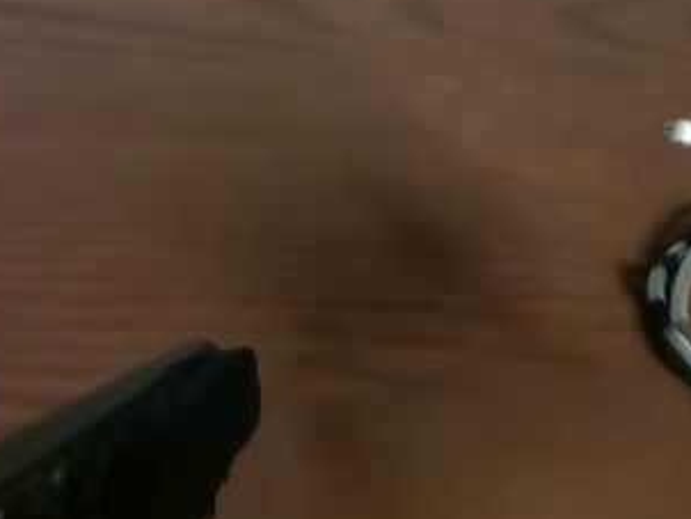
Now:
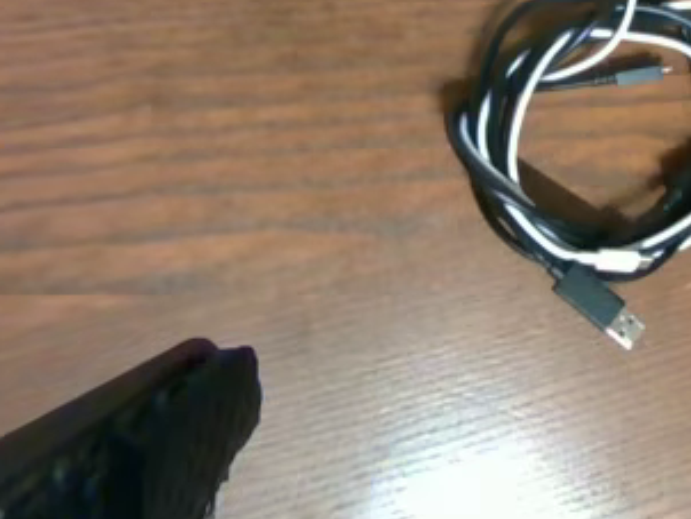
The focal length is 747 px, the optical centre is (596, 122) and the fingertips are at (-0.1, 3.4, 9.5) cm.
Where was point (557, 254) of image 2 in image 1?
out of view
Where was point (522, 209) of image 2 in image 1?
out of view
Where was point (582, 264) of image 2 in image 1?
out of view
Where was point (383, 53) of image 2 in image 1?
[579, 239]
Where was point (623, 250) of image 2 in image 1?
out of view
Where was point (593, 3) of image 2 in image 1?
out of view
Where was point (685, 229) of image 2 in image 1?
out of view
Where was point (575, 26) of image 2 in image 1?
out of view
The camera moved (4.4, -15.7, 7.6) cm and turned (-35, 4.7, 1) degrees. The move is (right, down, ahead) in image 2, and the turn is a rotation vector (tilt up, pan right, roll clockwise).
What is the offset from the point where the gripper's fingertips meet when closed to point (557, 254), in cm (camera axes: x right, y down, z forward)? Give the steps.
Same point in image 1: out of view, so can't triangulate
Depth by eye ≈ 29.2 cm
Right of the camera = (x - centre x) * depth / focal length = (557 - 596) * 29.2 / 747 = -1.5 cm
Down from the camera = (y - centre y) * depth / focal length = (254 - 122) * 29.2 / 747 = 5.2 cm
From the fingertips = (right, down, depth) - fingertips = (-1.5, 5.2, 29.2) - (-0.1, 3.4, 9.5) = (-1.4, 1.8, 19.7) cm
Between the fingers? no
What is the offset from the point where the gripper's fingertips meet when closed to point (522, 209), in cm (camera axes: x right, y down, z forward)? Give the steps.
Same point in image 1: out of view, so can't triangulate
Depth by eye ≈ 28.8 cm
Right of the camera = (x - centre x) * depth / focal length = (522 - 596) * 28.8 / 747 = -2.9 cm
Down from the camera = (y - centre y) * depth / focal length = (209 - 122) * 28.8 / 747 = 3.4 cm
From the fingertips = (right, down, depth) - fingertips = (-2.9, 3.4, 28.8) - (-0.1, 3.4, 9.5) = (-2.8, 0.0, 19.3) cm
Between the fingers? no
